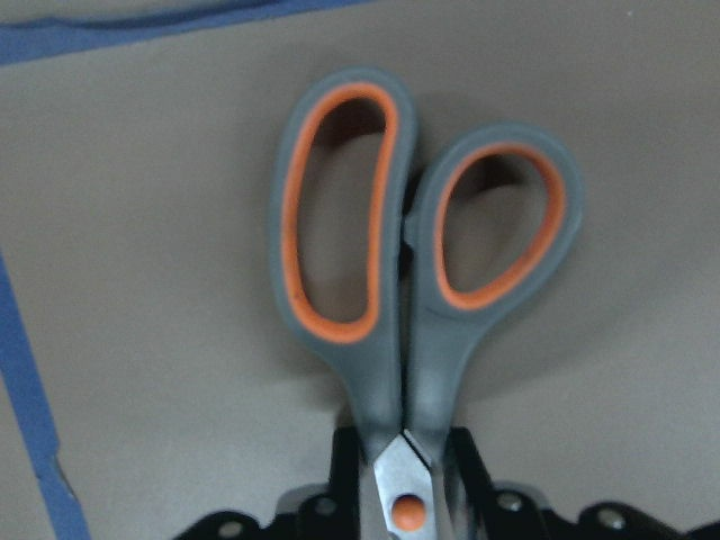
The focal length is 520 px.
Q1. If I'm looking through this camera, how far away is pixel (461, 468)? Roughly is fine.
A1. around 13 cm

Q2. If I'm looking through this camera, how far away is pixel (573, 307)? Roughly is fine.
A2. around 15 cm

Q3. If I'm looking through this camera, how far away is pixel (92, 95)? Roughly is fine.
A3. around 13 cm

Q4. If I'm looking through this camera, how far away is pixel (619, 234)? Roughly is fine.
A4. around 15 cm

